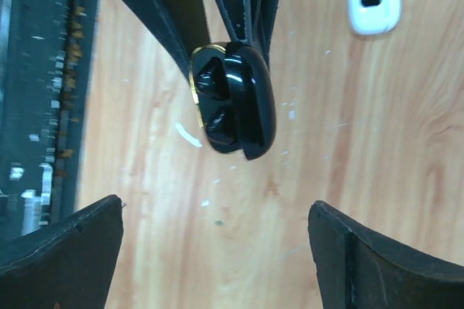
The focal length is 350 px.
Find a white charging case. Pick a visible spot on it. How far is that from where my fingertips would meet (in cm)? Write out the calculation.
Where the fingertips would meet: pixel (214, 207), depth ≈ 14.9 cm
White charging case: pixel (374, 1), depth ≈ 31.5 cm
Forward = object depth - fingertip depth = 31.5 - 14.9 = 16.6 cm
Right of the fingertips ≈ 13.9 cm
Down from the fingertips ≈ -16.7 cm
Distance = sqrt(forward^2 + right^2 + down^2) = sqrt(16.6^2 + 13.9^2 + (-16.7)^2) = 27.3 cm
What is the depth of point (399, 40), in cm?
33.7
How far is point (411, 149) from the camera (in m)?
0.343
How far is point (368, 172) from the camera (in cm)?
34.8
